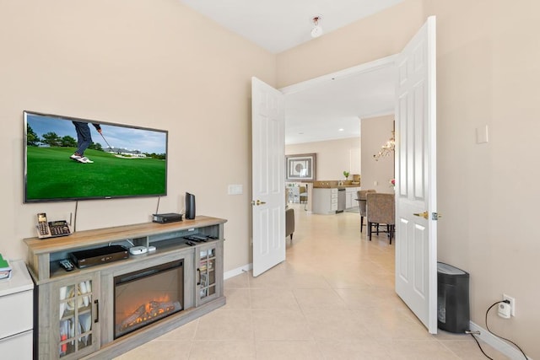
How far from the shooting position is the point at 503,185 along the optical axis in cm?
178

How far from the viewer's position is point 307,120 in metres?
7.12

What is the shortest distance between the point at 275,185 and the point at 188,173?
47.8 inches

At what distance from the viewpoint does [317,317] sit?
2.23 metres

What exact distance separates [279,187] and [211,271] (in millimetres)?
1532

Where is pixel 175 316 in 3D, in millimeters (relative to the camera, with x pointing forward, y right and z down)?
(2068, -773, 1114)

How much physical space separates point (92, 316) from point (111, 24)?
2.26 metres

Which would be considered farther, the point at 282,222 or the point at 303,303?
the point at 282,222

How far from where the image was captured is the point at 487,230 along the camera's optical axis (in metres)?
1.90

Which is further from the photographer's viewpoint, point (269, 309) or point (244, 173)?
point (244, 173)

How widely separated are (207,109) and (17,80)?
1.53 meters

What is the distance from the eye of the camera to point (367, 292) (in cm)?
273

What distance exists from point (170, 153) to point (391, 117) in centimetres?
570

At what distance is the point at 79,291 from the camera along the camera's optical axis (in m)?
1.62

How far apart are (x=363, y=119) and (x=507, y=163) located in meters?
5.36

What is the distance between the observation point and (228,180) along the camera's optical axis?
311cm

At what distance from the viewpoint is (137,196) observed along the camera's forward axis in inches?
88.9

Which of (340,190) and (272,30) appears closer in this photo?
(272,30)

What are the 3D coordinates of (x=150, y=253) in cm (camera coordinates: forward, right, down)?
(200, -94, 58)

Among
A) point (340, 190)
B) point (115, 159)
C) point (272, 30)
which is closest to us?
point (115, 159)

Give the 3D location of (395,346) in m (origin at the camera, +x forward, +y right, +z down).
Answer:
(1.85, 0.91, 1.21)

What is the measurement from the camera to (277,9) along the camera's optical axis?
272 centimetres

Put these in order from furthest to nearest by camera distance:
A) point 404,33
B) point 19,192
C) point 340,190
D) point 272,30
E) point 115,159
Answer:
1. point 340,190
2. point 272,30
3. point 404,33
4. point 115,159
5. point 19,192
